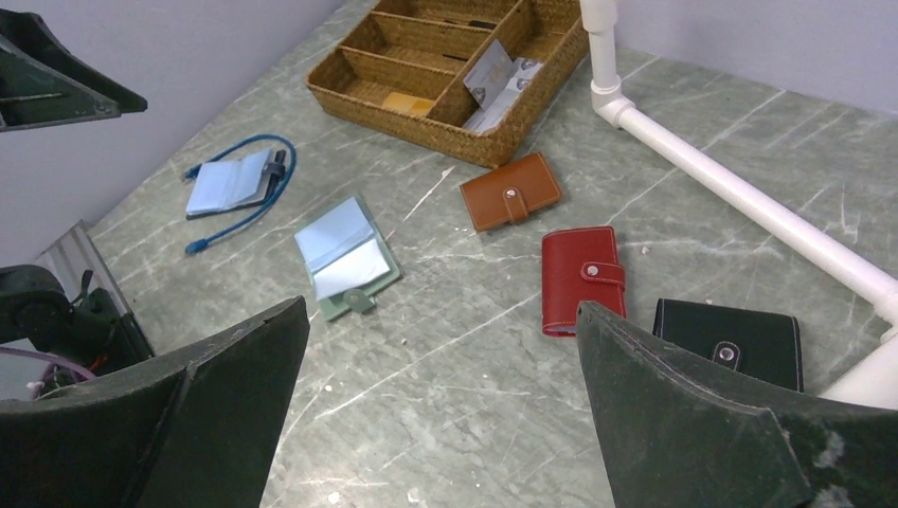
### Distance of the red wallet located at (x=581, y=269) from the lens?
17 in

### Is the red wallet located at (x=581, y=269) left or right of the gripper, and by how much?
5 in right

